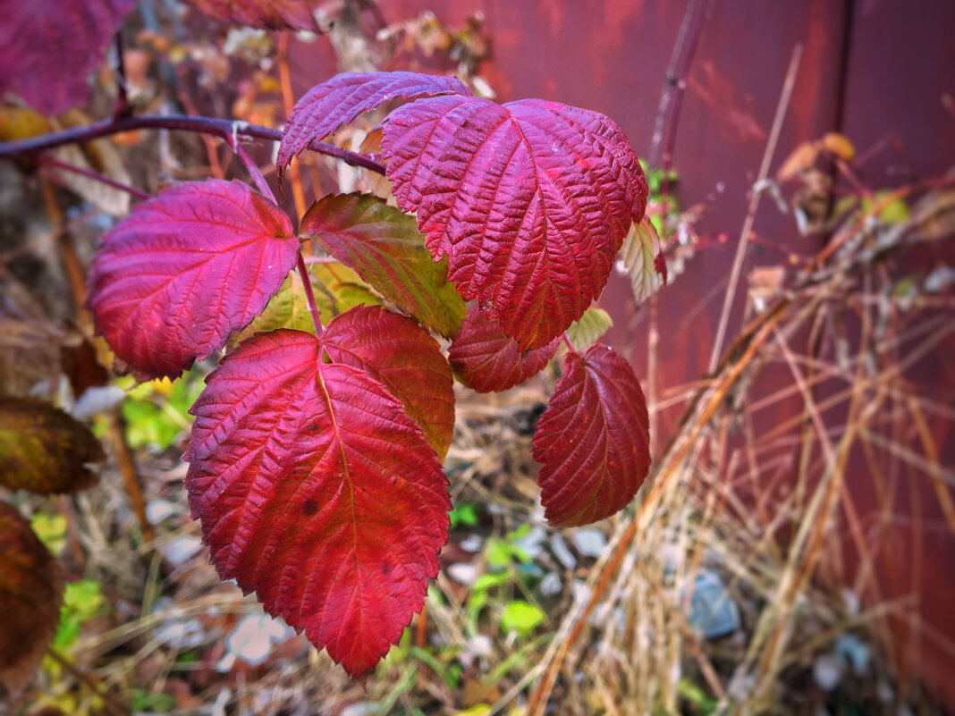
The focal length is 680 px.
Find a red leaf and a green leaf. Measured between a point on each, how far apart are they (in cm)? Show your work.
Red leaf: at (318, 495), depth ≈ 15.8 cm
Green leaf: at (387, 256), depth ≈ 17.7 cm
Difference in the image plane ≈ 6.0 cm
Depth difference = 17.7 − 15.8 = 1.9 cm
Total distance = √(difference in the image plane² + depth difference²) = √(6.0² + 1.9²) = 6.3 cm
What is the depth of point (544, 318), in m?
0.15
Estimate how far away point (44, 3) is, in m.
0.22
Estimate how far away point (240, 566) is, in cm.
15.6
